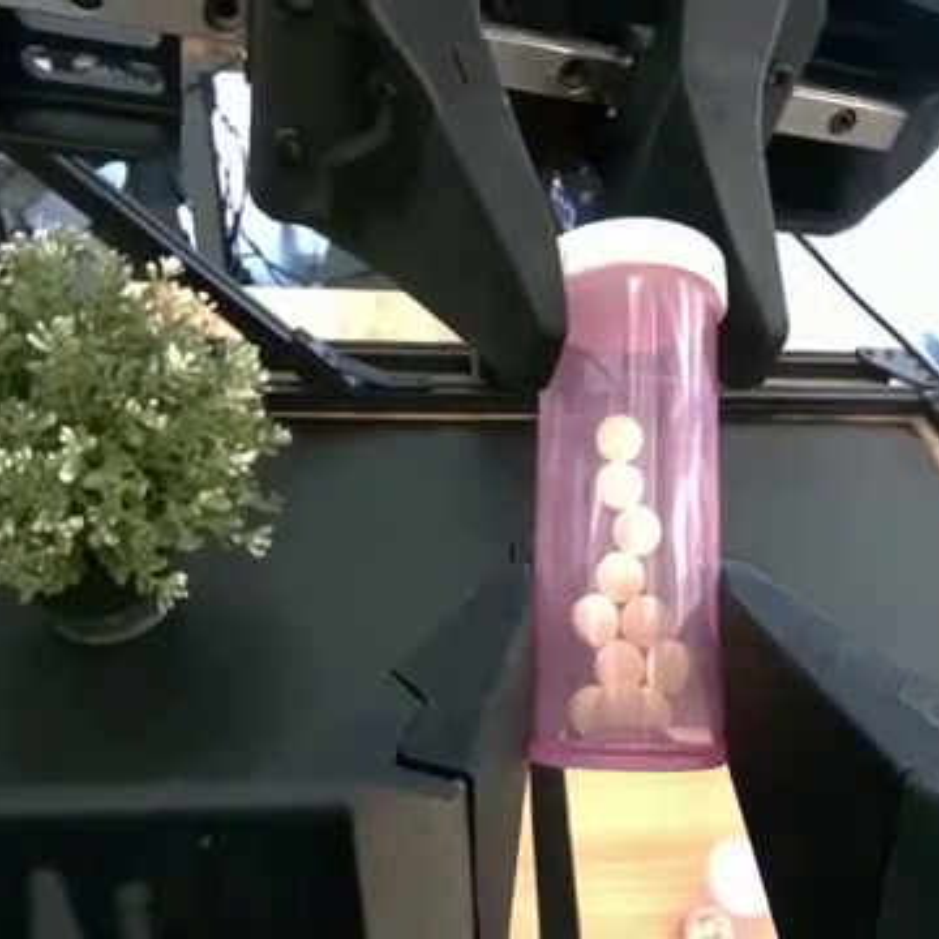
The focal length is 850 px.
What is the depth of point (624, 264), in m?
0.10
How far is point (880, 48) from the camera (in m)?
0.17
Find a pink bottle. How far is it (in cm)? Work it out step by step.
Position in the image: (629, 400)
Edges: (627, 220), (627, 768)
Span in the image = 768 − 220 = 548 px
Real span ≈ 6.4 cm
Depth = focal length × real span ÷ span in the image = 850 × 6.4 ÷ 548 = 9.9 cm
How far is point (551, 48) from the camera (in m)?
0.15
